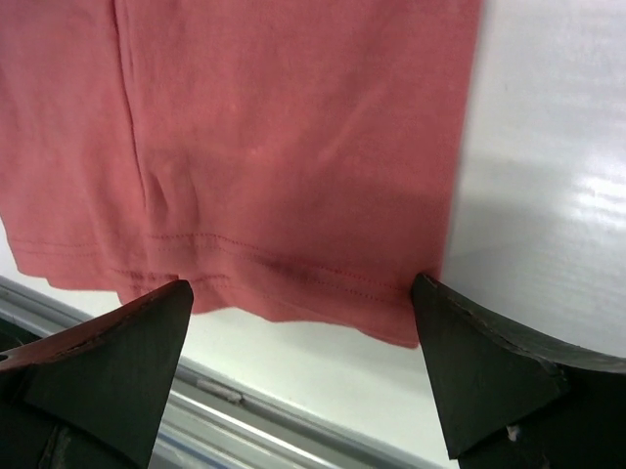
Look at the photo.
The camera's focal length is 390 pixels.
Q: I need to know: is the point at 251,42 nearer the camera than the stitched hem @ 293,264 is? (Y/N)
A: Y
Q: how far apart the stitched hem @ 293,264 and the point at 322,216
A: Approx. 27 millimetres
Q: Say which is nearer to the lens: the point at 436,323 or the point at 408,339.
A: The point at 436,323
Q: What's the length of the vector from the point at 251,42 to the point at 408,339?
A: Approx. 127 millimetres
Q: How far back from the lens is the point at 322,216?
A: Approx. 151 millimetres
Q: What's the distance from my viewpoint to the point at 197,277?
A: Approx. 188 millimetres
